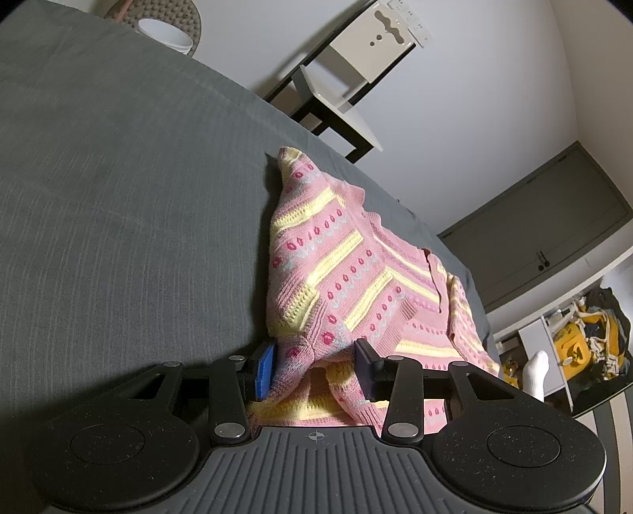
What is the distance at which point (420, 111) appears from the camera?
1.502 meters

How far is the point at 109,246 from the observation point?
113mm

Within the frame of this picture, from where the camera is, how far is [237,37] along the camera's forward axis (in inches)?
38.64

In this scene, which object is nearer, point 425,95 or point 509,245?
point 425,95

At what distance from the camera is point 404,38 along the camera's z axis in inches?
41.72

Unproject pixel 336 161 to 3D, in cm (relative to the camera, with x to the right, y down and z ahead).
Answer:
(3.0, -15.9, 38.8)

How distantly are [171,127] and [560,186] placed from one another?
9.195 feet

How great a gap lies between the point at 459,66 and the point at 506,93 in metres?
0.451

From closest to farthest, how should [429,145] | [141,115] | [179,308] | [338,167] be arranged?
[179,308], [141,115], [338,167], [429,145]

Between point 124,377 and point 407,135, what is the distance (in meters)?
1.929

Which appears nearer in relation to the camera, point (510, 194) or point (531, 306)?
point (531, 306)

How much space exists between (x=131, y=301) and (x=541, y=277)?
8.200ft

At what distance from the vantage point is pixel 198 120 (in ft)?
0.669

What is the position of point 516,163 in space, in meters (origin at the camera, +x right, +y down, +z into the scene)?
(1.674, -0.936, 1.919)

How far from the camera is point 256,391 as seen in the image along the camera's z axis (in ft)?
0.344

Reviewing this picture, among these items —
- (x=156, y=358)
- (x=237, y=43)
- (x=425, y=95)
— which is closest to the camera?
(x=156, y=358)

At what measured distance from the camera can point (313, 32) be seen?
1025 mm

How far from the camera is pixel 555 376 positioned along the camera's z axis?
1.291 metres

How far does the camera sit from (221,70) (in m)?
1.112

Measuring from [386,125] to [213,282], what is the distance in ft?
5.752

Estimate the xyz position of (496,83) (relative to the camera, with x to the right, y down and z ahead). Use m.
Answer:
(1.149, -1.224, 1.312)

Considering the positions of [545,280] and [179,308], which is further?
[545,280]

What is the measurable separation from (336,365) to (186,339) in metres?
0.079
